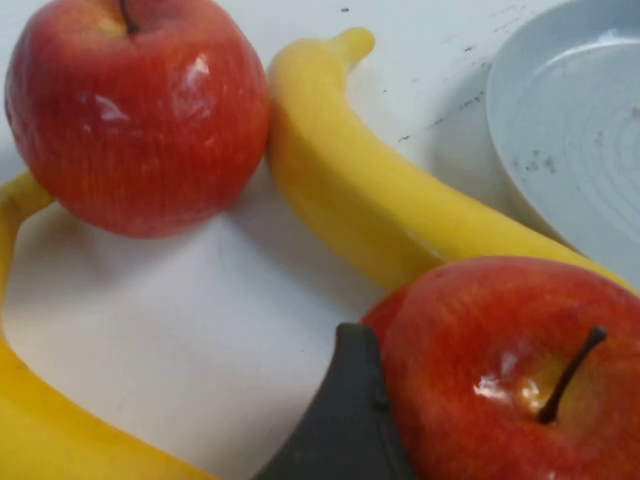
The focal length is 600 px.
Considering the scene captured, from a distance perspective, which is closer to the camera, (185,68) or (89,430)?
(89,430)

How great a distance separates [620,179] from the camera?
0.227 m

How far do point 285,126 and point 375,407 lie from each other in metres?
0.135

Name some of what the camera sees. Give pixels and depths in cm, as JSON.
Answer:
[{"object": "grey plate", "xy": [561, 131], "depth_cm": 24.1}]

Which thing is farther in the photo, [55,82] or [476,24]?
[476,24]

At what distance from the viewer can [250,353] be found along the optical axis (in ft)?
0.627

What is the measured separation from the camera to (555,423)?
0.108 m

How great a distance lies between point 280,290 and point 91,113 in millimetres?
81

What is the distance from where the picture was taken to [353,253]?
0.192 metres

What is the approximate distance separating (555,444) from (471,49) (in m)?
0.219

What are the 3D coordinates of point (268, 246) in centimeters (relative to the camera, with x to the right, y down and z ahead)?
(-1.7, -0.1, 21.5)

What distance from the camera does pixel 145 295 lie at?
0.204 metres

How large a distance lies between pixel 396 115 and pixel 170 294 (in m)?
0.120

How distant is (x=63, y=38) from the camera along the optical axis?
0.168m

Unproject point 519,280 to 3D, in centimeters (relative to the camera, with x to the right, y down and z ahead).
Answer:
(4.1, 0.7, 12.2)

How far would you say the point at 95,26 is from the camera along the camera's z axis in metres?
0.173

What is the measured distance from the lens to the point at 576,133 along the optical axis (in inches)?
9.48

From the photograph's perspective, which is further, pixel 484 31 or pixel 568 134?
pixel 484 31
